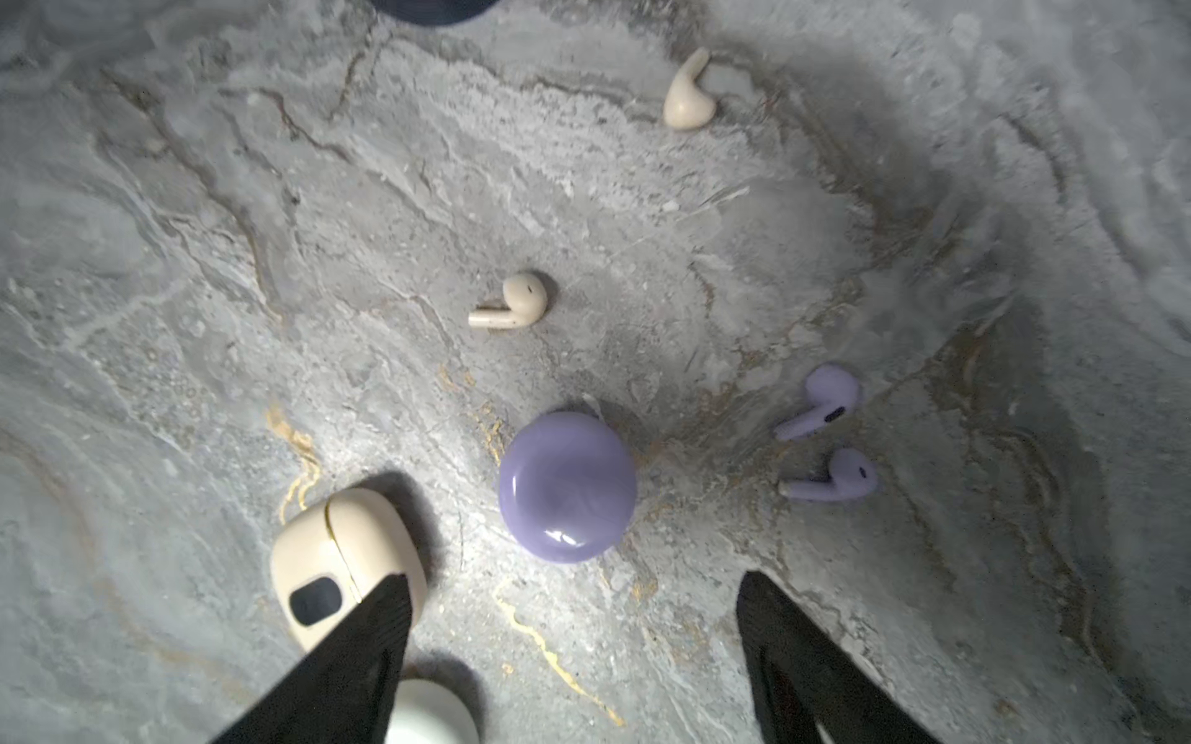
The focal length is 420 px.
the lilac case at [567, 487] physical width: 5.0 cm
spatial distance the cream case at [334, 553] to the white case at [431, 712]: 6.4 cm
